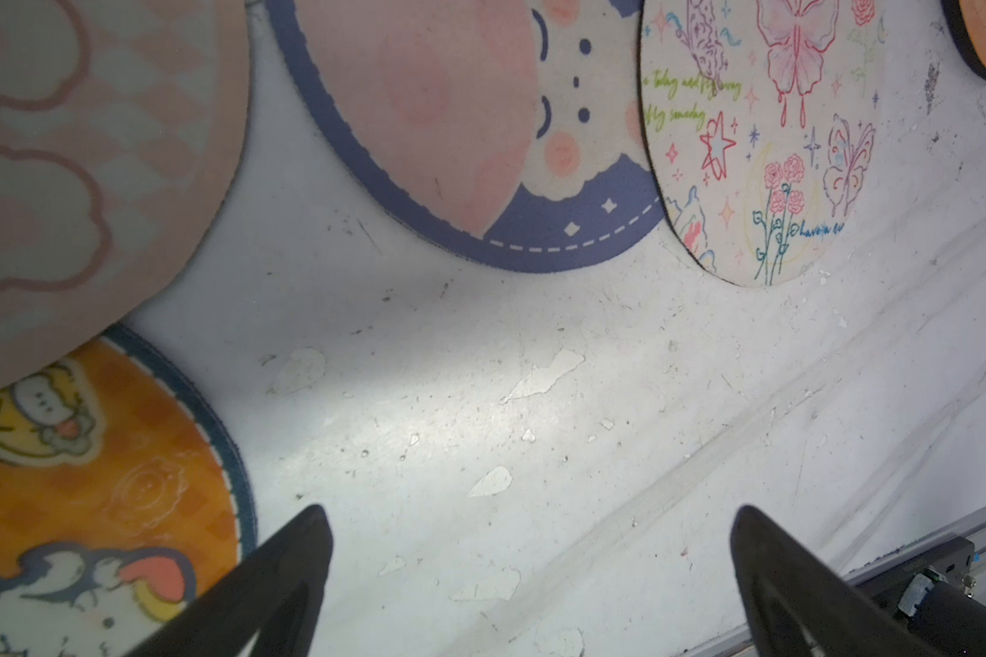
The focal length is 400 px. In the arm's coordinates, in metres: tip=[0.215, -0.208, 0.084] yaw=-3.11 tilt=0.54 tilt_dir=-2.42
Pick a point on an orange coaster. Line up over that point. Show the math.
Orange coaster: pixel (116, 521)
Spot straight below the gripper: (467, 420)
Gap right in the image ≈ -0.102 m
Gap up in the image ≈ -0.009 m
Image right, in the arm's axes = (cos(yaw), sin(yaw)) = (cos(-3.11), sin(-3.11)) = (-1.000, -0.032)
Image up, in the arm's axes = (-sin(yaw), cos(yaw)) = (0.032, -1.000)
Move = gap right × image right + gap up × image up = -0.102 × (-1.000, -0.032) + (-0.009) × (0.032, -1.000) = (0.102, 0.012) m
Goal = tip + move = (0.215, -0.208) + (0.102, 0.012) = (0.317, -0.196) m
Length of the move = √(0.102² + 0.012²) = 0.103 m
Lined up to begin with (within 0.02 m)? 0.103 ≥ 0.02, so no
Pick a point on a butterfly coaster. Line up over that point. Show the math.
Butterfly coaster: pixel (764, 30)
Spot straight below the gripper: (467, 420)
Gap right in the image ≈ 0.144 m
Gap up in the image ≈ 0.156 m
Image right, in the arm's axes = (cos(yaw), sin(yaw)) = (cos(-3.11), sin(-3.11)) = (-1.000, -0.032)
Image up, in the arm's axes = (-sin(yaw), cos(yaw)) = (0.032, -1.000)
Move = gap right × image right + gap up × image up = 0.144 × (-1.000, -0.032) + 0.156 × (0.032, -1.000) = (-0.139, -0.161) m
Goal = tip + move = (0.215, -0.208) + (-0.139, -0.161) = (0.076, -0.369) m
Length of the move = √((-0.139)² + (-0.161)²) = 0.213 m
Lined up to begin with (within 0.02 m)? 0.213 ≥ 0.02, so no
